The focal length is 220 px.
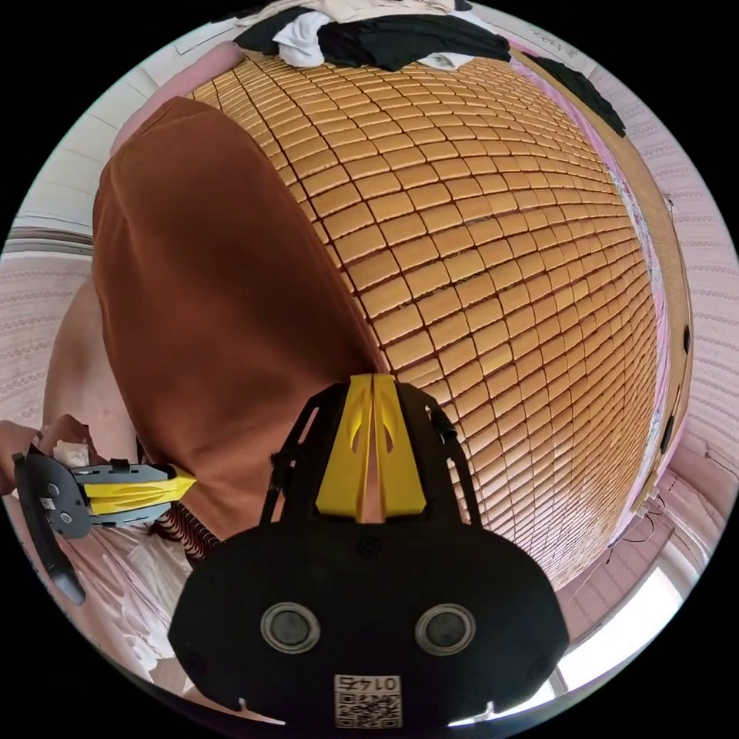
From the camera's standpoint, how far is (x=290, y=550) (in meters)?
0.04

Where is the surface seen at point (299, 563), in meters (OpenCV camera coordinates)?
(-0.017, 0.045, 0.039)

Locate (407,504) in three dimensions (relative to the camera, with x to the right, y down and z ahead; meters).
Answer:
(0.011, 0.039, 0.059)

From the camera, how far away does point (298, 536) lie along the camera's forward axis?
4.5 cm

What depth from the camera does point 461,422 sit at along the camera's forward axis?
192 millimetres

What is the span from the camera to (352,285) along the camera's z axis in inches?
5.88

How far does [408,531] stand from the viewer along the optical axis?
47 mm

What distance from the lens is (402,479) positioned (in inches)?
2.66

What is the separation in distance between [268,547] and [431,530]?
0.140 ft

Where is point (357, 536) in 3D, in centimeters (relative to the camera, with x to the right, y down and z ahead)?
(-0.3, 4.0, 4.6)

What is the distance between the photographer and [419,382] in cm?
17.6

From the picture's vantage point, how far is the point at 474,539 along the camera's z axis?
44 mm

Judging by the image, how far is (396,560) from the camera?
41 millimetres
